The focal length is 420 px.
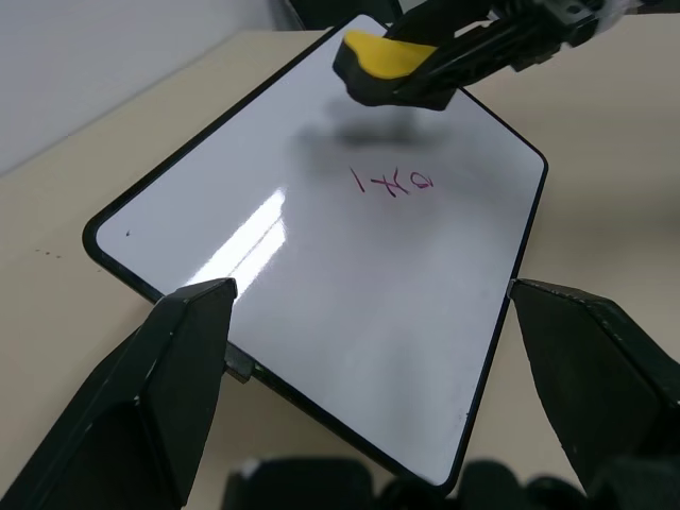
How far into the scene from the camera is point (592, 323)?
0.240 ft

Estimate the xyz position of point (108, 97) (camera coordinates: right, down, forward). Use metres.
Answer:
(-0.333, -0.231, 0.597)

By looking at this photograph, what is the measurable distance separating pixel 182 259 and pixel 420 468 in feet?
0.458

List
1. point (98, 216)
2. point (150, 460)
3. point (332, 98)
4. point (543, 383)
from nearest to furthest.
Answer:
1. point (150, 460)
2. point (543, 383)
3. point (98, 216)
4. point (332, 98)

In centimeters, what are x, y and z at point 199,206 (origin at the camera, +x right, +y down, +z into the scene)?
(-6.6, -2.4, 19.7)

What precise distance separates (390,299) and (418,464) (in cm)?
7.9

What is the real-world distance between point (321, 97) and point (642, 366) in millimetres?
241

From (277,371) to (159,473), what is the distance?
0.371ft

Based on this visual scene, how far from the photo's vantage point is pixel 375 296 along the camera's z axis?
0.708ft

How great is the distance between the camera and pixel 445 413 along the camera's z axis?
7.97 inches

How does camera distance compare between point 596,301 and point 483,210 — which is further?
point 483,210

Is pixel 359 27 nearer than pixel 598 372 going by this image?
No

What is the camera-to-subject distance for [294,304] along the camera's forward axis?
0.640 ft

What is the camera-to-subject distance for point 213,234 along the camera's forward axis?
0.193m

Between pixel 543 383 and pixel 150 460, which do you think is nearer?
pixel 150 460

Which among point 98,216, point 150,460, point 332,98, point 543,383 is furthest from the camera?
point 332,98

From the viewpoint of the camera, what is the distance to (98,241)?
170 mm

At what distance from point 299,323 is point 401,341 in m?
0.054

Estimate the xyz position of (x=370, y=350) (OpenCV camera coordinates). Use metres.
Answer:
(0.014, 0.045, 0.201)

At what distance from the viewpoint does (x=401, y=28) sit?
0.216 meters

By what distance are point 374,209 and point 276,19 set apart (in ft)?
2.416

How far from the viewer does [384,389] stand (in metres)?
0.195

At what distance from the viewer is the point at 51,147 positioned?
21.85 inches
